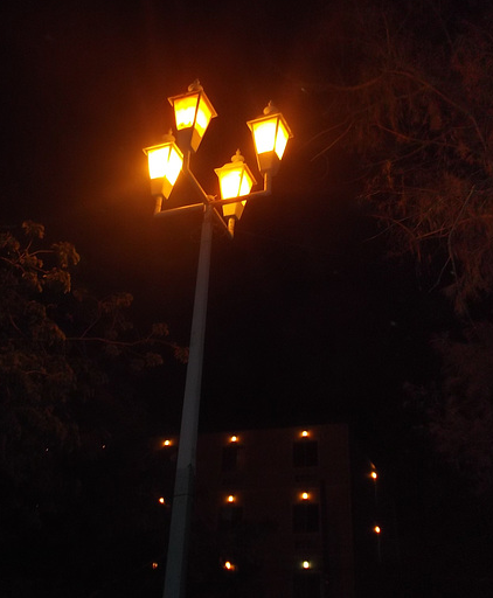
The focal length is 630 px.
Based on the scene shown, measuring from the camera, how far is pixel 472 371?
37.8 feet

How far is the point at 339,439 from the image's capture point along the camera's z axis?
29.0 m

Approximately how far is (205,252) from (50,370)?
404cm

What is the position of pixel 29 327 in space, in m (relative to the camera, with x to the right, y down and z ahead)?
(-3.25, 0.43, 9.40)

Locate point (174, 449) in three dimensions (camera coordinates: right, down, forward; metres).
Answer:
(-2.07, 4.31, 18.08)

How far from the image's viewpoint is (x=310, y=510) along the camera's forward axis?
28.0 m

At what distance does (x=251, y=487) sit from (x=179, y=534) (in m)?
25.3

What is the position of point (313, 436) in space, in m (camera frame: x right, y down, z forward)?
(3.13, 6.42, 29.64)

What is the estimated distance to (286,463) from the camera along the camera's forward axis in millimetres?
29406

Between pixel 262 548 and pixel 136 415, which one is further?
pixel 262 548

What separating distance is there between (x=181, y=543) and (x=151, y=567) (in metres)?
13.1

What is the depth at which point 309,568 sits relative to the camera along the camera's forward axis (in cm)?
2679

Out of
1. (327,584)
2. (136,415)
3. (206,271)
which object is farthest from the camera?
(327,584)

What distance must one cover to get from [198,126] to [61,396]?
15.4 ft

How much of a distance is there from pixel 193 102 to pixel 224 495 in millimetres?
25266

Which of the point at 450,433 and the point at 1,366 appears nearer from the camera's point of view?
the point at 1,366

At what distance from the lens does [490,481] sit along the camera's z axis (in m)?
11.4

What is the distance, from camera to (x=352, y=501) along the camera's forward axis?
27.6 metres

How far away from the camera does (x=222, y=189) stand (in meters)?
7.38

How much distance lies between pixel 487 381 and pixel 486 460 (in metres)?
1.44

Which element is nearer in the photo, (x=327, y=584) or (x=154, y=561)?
(x=154, y=561)

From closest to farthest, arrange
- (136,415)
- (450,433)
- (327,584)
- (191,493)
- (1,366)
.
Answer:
(191,493)
(1,366)
(450,433)
(136,415)
(327,584)

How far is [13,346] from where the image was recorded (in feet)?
29.7
